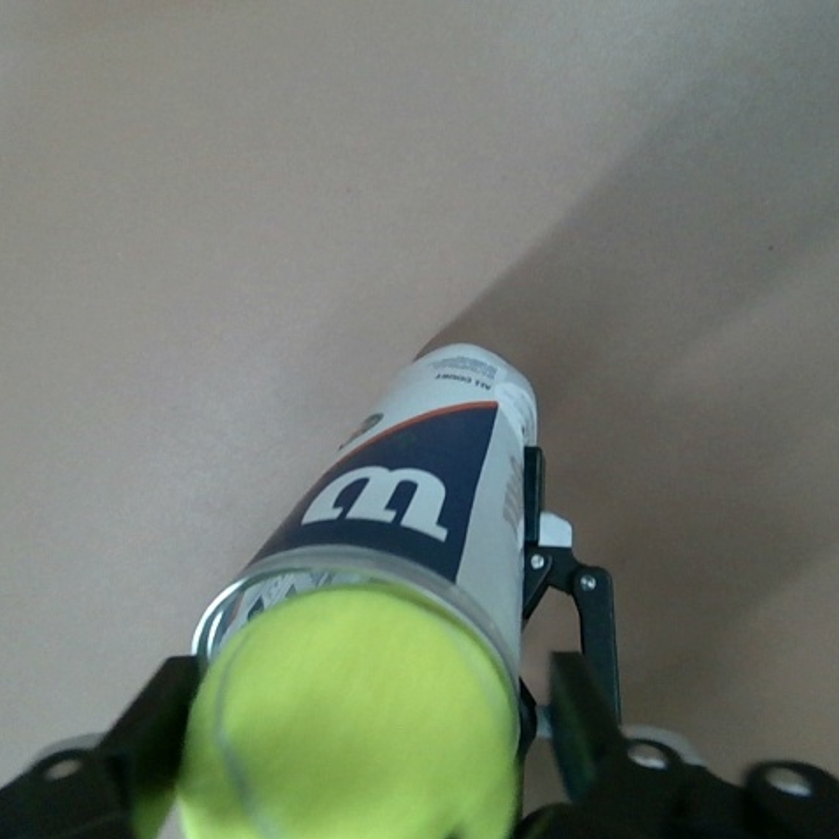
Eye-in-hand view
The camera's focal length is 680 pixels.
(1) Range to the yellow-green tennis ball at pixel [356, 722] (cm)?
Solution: 11.7 centimetres
